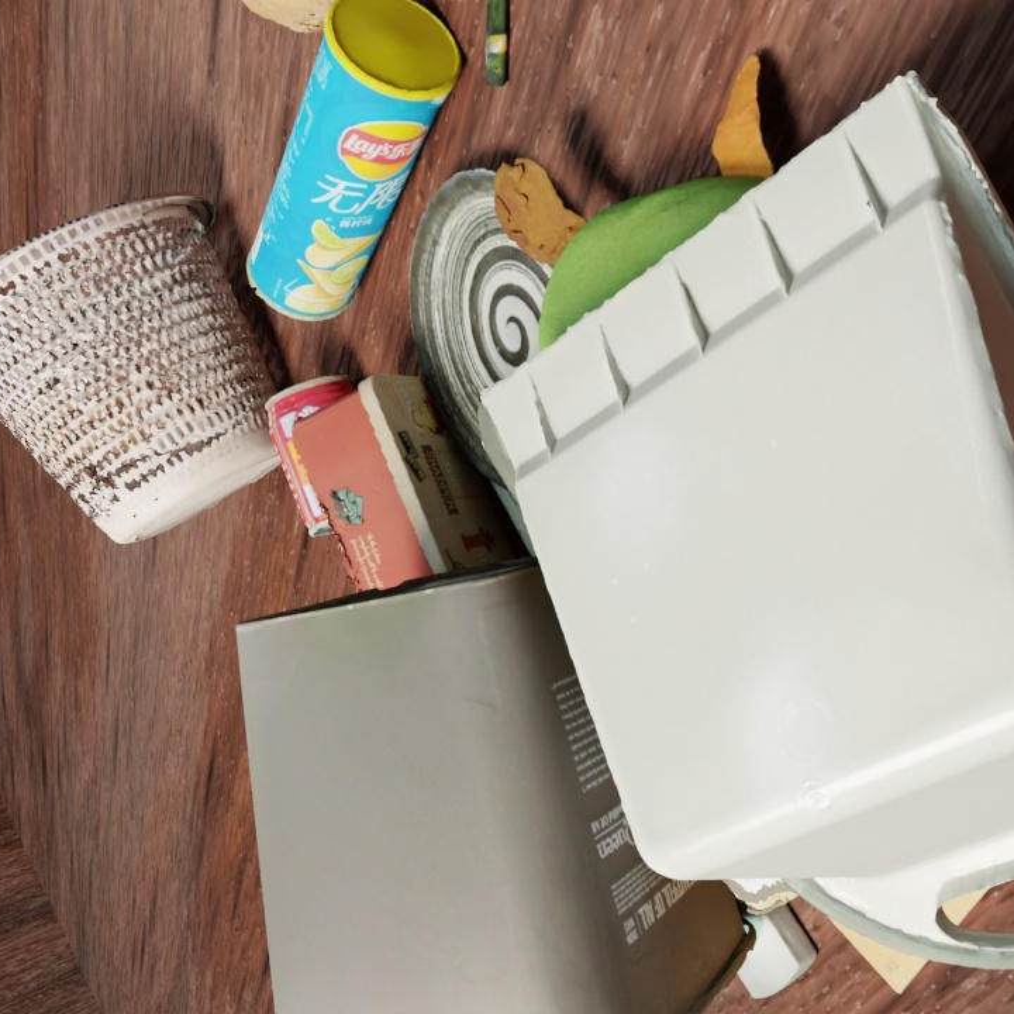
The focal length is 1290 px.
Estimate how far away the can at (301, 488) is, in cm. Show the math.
Opposite edges: (336, 375), (310, 536)
Actual span ≈ 11.0 cm
Span in the image = √((336 - 310)² + (536 - 375)²) = 163 px
Distance from the camera = focal length × actual span / span in the image = 1290 × 11.0 / 163 = 87.1 cm
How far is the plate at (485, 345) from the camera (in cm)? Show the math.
Opposite edges: (493, 173), (453, 435)
Actual span ≈ 14.6 cm
Span in the image = √((493 - 453)² + (435 - 173)²) = 265 px
Distance from the camera = focal length × actual span / span in the image = 1290 × 14.6 / 265 = 71.1 cm
